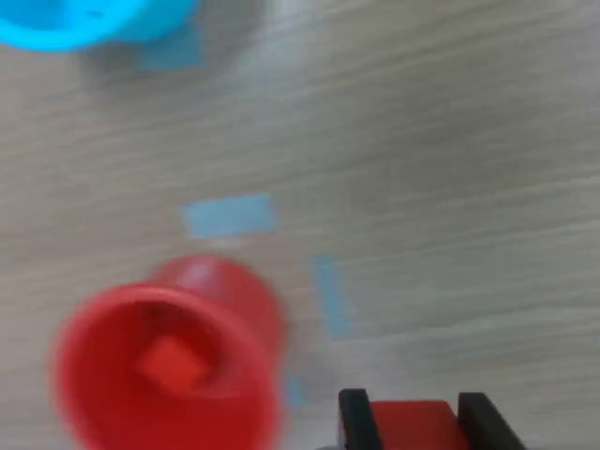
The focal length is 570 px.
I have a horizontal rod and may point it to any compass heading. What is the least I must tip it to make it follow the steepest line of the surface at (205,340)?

87 deg.

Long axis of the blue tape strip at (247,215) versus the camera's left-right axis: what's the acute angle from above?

8 deg.

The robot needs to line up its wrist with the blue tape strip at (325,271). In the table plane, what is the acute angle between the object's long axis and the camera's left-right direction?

78 deg.

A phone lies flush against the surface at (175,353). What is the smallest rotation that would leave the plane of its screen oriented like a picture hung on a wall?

86 deg.

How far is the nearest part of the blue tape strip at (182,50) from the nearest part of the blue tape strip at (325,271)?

10.7 centimeters.

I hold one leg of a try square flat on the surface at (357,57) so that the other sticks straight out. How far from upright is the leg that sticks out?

0 deg.

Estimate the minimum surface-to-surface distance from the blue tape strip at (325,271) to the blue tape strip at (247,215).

2.4 centimeters.

